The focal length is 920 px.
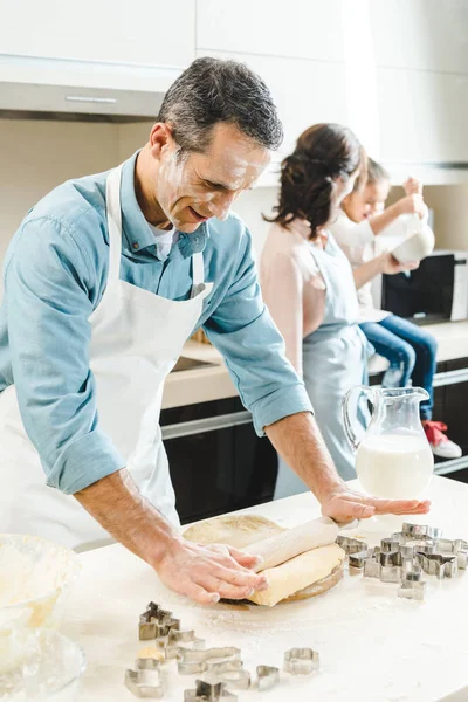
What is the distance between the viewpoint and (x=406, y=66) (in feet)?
10.4

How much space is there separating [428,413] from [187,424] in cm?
83

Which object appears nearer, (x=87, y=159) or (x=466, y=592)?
(x=466, y=592)

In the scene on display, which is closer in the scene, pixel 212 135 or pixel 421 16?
pixel 212 135

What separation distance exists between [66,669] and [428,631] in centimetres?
45

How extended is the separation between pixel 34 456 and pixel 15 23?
1.18 m

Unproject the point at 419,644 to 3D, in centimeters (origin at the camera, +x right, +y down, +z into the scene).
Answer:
(22, 34, 107)

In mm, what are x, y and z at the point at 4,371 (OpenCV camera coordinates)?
(-362, 32, 1449)

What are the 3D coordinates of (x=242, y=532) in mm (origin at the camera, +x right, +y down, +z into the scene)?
(13, 264, 1335)

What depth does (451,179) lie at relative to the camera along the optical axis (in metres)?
3.36

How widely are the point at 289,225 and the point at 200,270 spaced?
3.00 feet

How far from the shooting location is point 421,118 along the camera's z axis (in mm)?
3244

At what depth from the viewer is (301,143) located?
2.40 metres

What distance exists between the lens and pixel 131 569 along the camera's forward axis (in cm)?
127

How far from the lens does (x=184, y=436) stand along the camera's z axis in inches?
98.9

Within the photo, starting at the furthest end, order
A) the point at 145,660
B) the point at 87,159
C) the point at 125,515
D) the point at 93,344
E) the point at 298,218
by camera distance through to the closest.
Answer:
the point at 87,159 > the point at 298,218 > the point at 93,344 > the point at 125,515 > the point at 145,660

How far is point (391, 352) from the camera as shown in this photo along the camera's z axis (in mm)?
2818

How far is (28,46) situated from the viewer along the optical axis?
222 centimetres

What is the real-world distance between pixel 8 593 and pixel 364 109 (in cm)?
233

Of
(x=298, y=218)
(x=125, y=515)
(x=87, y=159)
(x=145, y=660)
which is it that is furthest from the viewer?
(x=87, y=159)

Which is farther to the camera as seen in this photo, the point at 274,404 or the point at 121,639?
the point at 274,404

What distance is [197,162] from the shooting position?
1245 mm

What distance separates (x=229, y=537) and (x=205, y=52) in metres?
1.69
